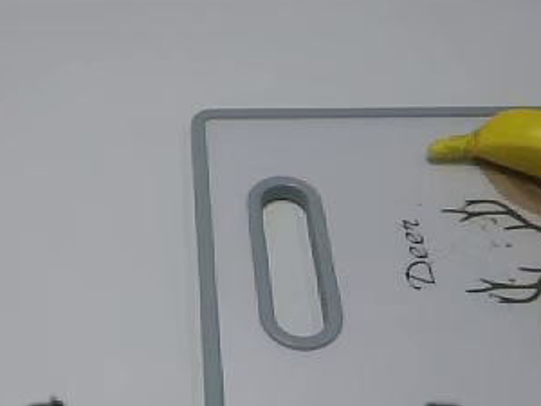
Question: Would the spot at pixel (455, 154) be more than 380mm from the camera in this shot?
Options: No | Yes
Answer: Yes

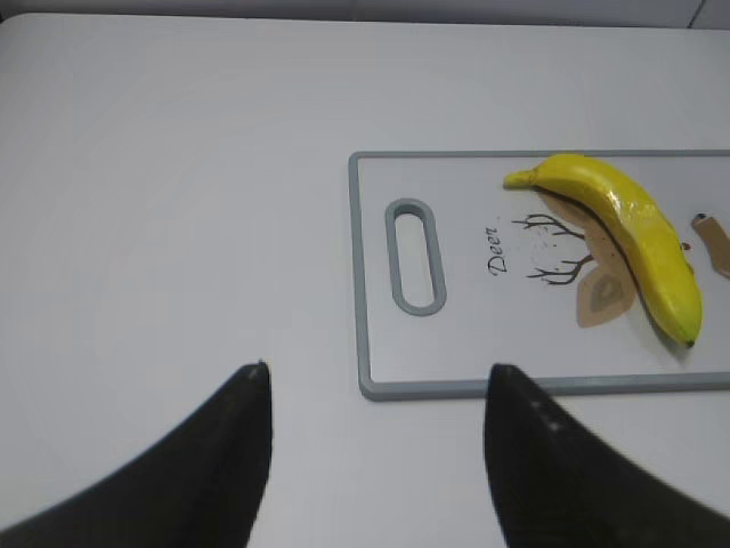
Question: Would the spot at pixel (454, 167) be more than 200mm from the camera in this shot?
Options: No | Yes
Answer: Yes

